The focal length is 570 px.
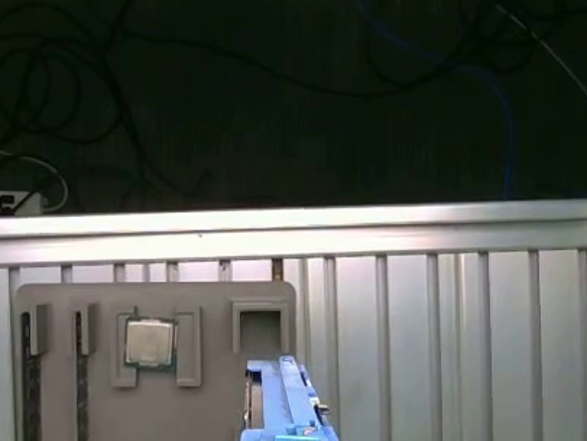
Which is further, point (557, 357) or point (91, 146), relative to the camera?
point (91, 146)

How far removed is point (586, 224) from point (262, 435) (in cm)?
39.8

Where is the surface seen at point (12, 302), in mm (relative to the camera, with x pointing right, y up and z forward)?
(-212, -62, 414)

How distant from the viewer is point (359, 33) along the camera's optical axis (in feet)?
4.325

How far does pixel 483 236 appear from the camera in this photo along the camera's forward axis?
450 mm

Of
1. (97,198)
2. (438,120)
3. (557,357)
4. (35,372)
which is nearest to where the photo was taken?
(35,372)

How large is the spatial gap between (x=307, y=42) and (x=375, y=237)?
95.5cm

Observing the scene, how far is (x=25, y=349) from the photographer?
1.253 ft

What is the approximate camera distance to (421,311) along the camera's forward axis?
1.448 ft

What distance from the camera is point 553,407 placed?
0.445 metres

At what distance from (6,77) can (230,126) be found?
1.660 feet

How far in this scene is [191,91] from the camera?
1.275 m

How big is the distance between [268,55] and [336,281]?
956mm

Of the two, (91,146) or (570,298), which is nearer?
(570,298)

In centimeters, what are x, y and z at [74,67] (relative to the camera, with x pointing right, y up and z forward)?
(-48.4, 33.7, 125.7)

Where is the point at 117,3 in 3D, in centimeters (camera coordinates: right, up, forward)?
(-38.8, 47.7, 127.3)

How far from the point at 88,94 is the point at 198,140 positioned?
26.3cm

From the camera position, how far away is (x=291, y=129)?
1.291 metres

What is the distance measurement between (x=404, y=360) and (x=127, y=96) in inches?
39.95

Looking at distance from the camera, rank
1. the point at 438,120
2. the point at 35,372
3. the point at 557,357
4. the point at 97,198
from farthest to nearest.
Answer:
the point at 438,120
the point at 97,198
the point at 557,357
the point at 35,372

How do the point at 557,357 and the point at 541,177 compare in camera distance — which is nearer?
the point at 557,357

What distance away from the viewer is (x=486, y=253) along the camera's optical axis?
450 millimetres

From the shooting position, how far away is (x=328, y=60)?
130.9cm
